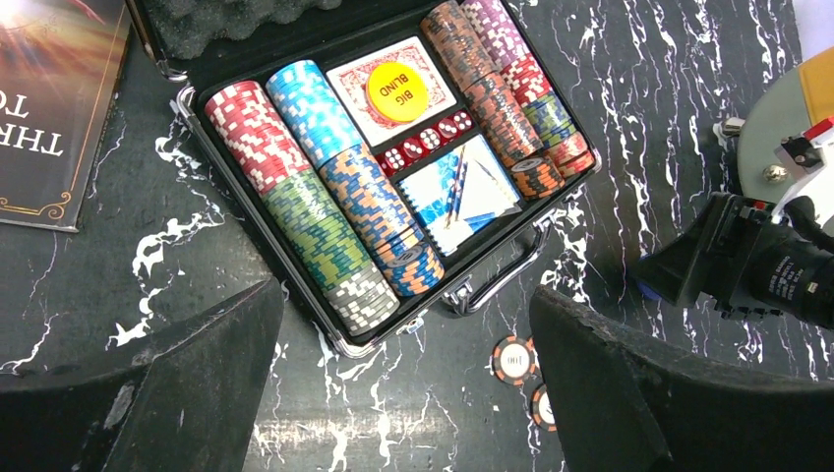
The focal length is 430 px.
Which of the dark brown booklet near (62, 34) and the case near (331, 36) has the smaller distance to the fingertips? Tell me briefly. I'd say the case.
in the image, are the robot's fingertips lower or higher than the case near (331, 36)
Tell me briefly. The robot's fingertips are lower in the image.
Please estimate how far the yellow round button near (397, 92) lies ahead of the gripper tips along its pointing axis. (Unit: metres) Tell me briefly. Looks like 0.210 m.
